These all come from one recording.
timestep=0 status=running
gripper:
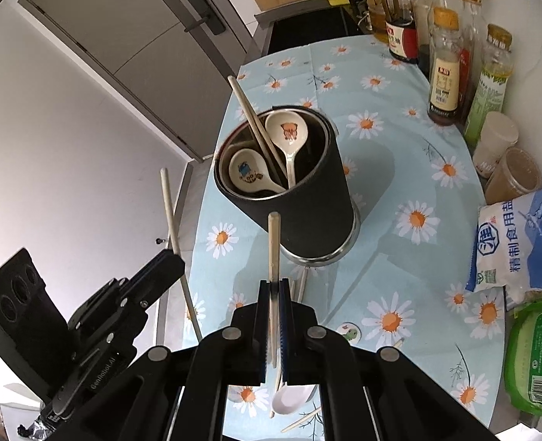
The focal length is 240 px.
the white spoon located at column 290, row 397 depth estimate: 23.4 cm
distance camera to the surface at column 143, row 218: 144.1 cm
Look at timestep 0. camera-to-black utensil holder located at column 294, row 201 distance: 17.0 cm
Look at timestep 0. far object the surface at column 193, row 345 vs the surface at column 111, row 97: The surface at column 111, row 97
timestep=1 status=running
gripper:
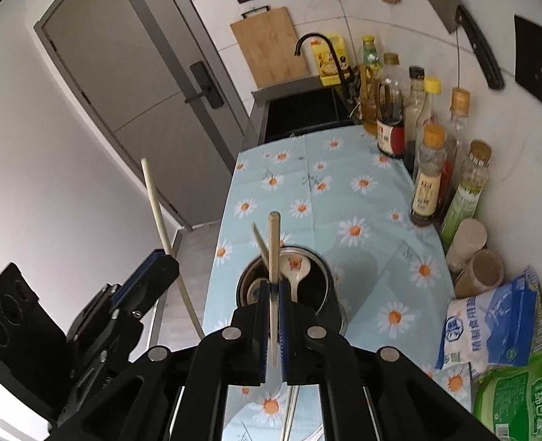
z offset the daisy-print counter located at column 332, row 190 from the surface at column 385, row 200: 6.8 cm
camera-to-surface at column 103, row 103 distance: 103.0 cm
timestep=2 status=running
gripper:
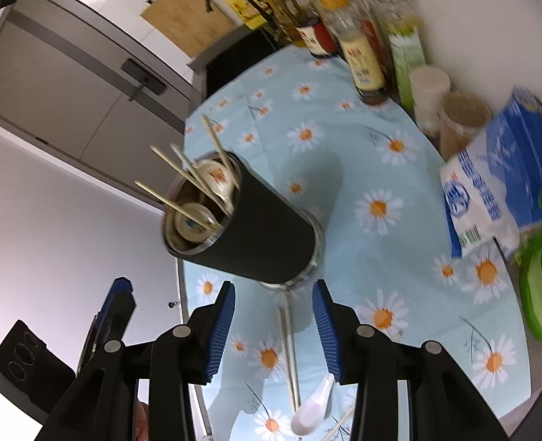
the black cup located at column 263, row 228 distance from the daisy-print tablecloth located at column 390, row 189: 18.0 cm
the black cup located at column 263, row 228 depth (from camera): 20.4 cm
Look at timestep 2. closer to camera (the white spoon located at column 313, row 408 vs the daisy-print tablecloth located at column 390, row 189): The white spoon
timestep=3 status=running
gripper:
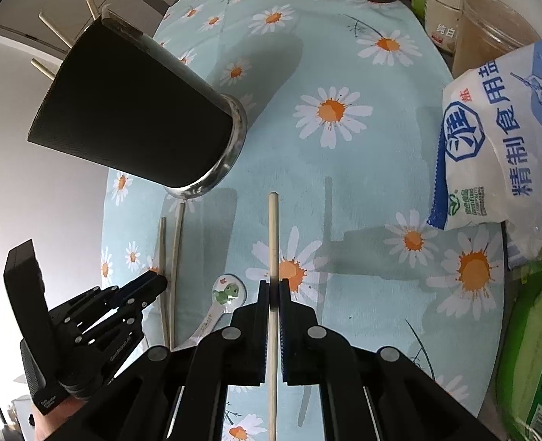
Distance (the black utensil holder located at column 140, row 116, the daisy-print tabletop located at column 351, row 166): 14.8 cm
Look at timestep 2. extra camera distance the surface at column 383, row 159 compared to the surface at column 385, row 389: 24.3 cm
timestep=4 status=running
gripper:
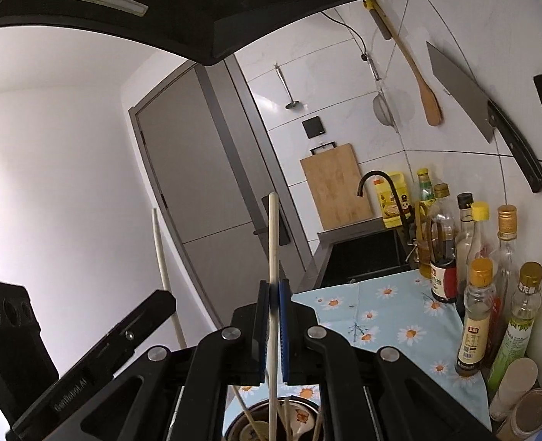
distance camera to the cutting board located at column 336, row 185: 106.7 cm
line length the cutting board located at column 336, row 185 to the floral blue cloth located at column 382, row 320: 72.2 cm
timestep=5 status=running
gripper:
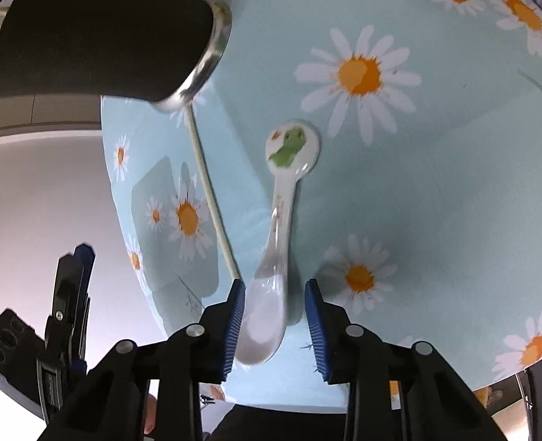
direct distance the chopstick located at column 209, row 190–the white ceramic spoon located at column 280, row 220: 6.2 cm
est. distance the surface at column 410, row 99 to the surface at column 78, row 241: 146.5 cm
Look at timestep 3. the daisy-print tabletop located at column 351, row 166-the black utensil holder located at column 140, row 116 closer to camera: The black utensil holder
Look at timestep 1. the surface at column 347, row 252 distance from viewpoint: 41.6 cm
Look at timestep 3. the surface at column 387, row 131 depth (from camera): 15.0 cm
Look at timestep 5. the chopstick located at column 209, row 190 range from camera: 16.0 cm
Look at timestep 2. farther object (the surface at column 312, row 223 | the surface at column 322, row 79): The surface at column 322, row 79
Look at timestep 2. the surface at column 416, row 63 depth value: 20.7 cm
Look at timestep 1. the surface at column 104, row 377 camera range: 7.7 cm
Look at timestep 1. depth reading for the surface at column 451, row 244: 30.0 cm
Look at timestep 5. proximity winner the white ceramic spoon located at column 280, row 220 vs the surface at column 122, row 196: The white ceramic spoon located at column 280, row 220
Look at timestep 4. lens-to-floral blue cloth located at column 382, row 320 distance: 46.0 cm
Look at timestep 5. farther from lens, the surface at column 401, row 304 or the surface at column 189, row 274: The surface at column 189, row 274
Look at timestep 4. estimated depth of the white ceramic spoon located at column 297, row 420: 18.7 cm
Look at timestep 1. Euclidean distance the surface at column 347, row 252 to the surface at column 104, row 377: 40.8 cm
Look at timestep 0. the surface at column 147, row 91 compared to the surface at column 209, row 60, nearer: The surface at column 209, row 60
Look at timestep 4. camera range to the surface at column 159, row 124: 136.8 cm
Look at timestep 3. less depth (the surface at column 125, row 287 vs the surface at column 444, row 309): The surface at column 444, row 309
